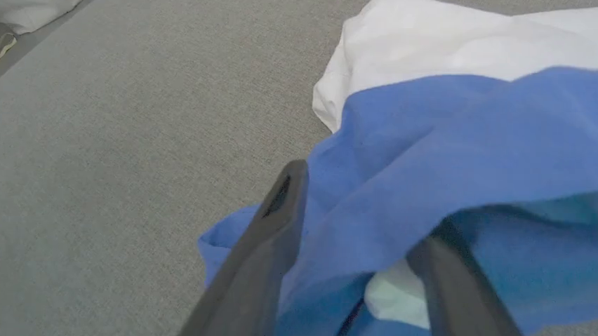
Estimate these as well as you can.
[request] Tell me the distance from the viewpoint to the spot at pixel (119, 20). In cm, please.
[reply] The spot at pixel (119, 20) sits about 40.2 cm away.
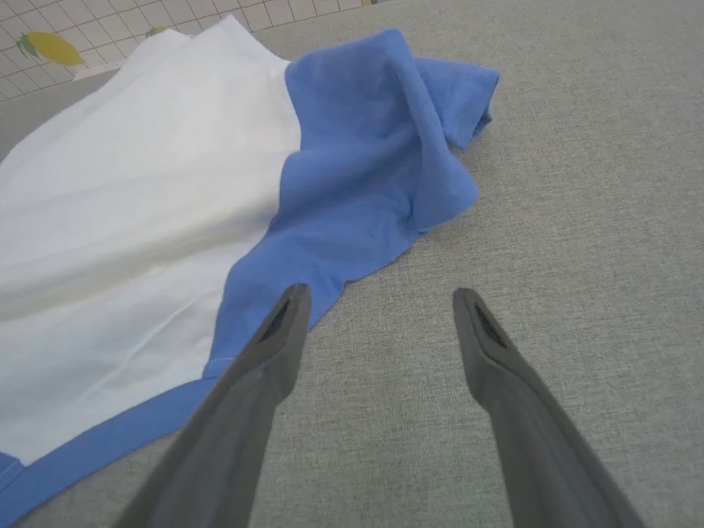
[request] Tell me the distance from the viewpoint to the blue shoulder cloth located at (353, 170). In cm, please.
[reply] The blue shoulder cloth located at (353, 170) sits about 16.4 cm away.
